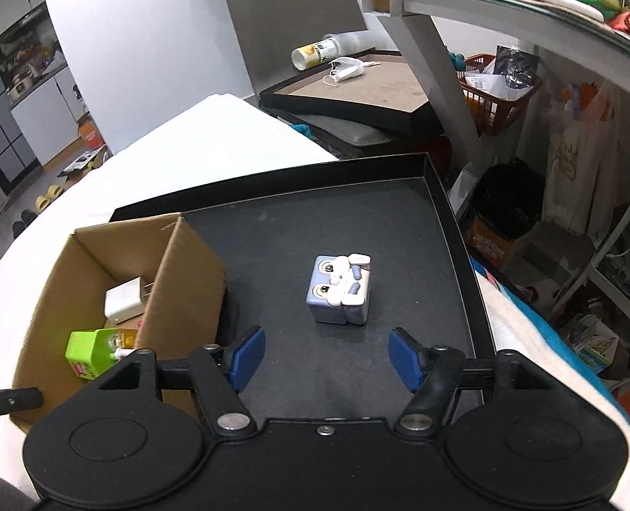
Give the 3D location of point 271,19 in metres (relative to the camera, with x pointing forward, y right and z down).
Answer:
(0.608, -0.116, -0.592)

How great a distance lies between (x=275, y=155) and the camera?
412 millimetres

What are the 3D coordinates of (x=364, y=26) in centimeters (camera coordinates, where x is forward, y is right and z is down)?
(73.0, 13.9, -68.3)

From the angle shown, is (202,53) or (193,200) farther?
(202,53)

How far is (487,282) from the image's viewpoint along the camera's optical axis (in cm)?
23.9

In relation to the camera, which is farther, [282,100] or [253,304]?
[282,100]

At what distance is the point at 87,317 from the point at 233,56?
154.8cm

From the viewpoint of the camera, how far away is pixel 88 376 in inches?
8.35

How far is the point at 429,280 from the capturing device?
255 mm

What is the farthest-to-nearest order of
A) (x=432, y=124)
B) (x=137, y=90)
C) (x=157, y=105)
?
(x=157, y=105) → (x=137, y=90) → (x=432, y=124)

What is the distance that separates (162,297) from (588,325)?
640mm

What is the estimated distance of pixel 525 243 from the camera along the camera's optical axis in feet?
1.914

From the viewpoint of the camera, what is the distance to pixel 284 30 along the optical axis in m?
0.638

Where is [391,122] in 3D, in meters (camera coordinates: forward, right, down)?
(0.418, 0.111, -0.196)

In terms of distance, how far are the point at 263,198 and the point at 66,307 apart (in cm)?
24.7

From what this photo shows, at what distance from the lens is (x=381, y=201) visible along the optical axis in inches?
12.41

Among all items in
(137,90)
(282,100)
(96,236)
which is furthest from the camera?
(137,90)

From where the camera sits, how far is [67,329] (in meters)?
0.221

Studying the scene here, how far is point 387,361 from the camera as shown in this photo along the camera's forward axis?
0.222 metres

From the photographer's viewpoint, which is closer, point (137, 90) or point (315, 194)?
point (315, 194)

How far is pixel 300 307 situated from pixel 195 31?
1.524 metres

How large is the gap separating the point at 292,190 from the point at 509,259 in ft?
1.765

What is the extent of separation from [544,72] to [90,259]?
2.558 feet
